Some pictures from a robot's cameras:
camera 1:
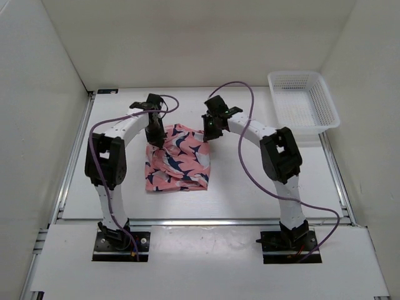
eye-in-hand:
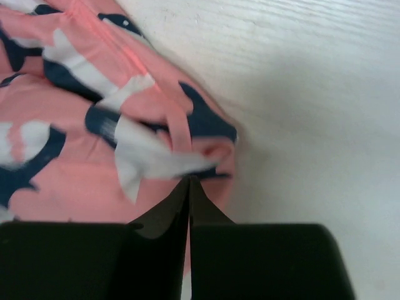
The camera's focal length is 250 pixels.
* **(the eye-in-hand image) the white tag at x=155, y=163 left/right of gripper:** Left.
